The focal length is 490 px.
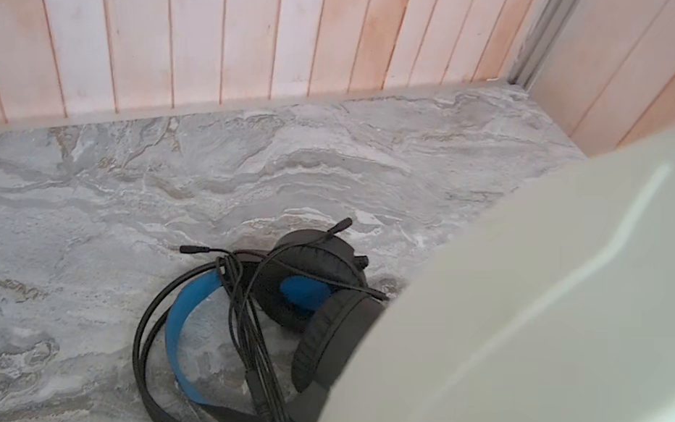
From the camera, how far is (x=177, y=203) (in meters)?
0.550

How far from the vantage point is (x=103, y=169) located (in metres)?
0.557

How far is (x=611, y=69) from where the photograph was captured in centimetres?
81.4

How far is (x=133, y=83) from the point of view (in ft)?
2.094

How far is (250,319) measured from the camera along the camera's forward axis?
418 millimetres

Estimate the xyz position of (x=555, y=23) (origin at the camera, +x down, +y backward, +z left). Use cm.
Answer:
(-28.9, -86.2, -35.7)

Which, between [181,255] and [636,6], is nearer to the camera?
[181,255]

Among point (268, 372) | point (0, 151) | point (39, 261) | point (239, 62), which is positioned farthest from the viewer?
point (239, 62)

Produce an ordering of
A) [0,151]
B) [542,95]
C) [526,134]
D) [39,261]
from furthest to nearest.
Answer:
[542,95]
[526,134]
[0,151]
[39,261]

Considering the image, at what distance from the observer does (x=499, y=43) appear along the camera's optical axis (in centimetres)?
88.5

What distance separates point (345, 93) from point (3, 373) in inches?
23.10

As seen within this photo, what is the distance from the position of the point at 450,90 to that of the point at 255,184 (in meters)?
0.406

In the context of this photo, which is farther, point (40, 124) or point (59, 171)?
point (40, 124)

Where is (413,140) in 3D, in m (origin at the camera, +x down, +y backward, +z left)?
(-0.095, -0.732, -0.107)

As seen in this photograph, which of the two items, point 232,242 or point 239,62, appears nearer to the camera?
point 232,242

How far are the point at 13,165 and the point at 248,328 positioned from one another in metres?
0.349

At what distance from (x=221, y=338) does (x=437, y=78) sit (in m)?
0.603

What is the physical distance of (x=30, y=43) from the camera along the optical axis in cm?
54.9

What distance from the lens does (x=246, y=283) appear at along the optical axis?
457 mm

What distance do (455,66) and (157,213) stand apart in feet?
1.906

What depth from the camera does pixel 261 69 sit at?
71.1cm

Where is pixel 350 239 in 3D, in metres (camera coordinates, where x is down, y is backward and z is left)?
(0.033, -0.580, -0.012)

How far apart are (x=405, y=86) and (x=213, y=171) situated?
39.6 centimetres
